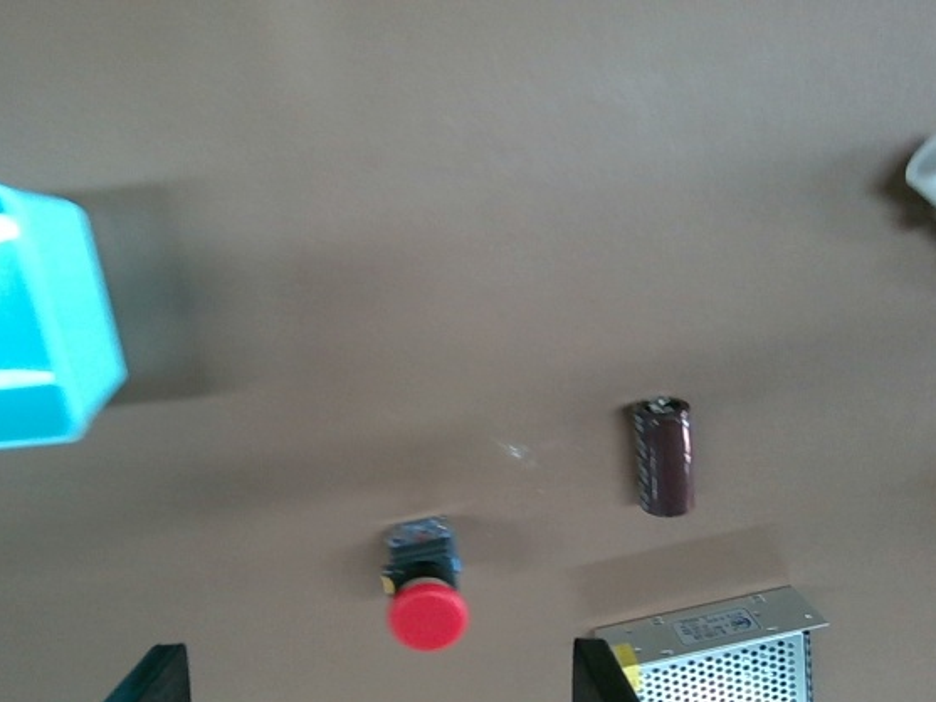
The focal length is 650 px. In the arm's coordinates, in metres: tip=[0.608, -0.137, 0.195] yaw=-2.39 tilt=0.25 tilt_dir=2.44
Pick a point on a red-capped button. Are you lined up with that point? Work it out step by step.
Red-capped button: at (429, 612)
Spot straight below the gripper: (394, 400)
Gap right in the image ≈ 0.016 m
Gap up in the image ≈ -0.084 m
Image right, in the arm's axes = (cos(yaw), sin(yaw)) = (cos(-2.39), sin(-2.39)) = (-0.731, -0.683)
Image up, in the arm's axes = (-sin(yaw), cos(yaw)) = (0.683, -0.731)
Move = gap right × image right + gap up × image up = 0.016 × (-0.731, -0.683) + (-0.084) × (0.683, -0.731) = (-0.069, 0.050) m
Goal = tip + move = (0.608, -0.137) + (-0.069, 0.050) = (0.539, -0.087) m
Distance to move = √((-0.069)² + 0.050²) = 0.085 m
Lined up (within 0.02 m)? 0.085 ≥ 0.02, so no
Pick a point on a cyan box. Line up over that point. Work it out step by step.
Cyan box: at (0, 336)
Spot straight below the gripper: (394, 400)
Gap right in the image ≈ -0.204 m
Gap up in the image ≈ 0.042 m
Image right, in the arm's axes = (cos(yaw), sin(yaw)) = (cos(-2.39), sin(-2.39)) = (-0.731, -0.683)
Image up, in the arm's axes = (-sin(yaw), cos(yaw)) = (0.683, -0.731)
Move = gap right × image right + gap up × image up = -0.204 × (-0.731, -0.683) + 0.042 × (0.683, -0.731) = (0.178, 0.109) m
Goal = tip + move = (0.608, -0.137) + (0.178, 0.109) = (0.786, -0.028) m
Distance to move = √(0.178² + 0.109²) = 0.209 m
Lined up already (within 0.02 m)? 0.209 ≥ 0.02, so no
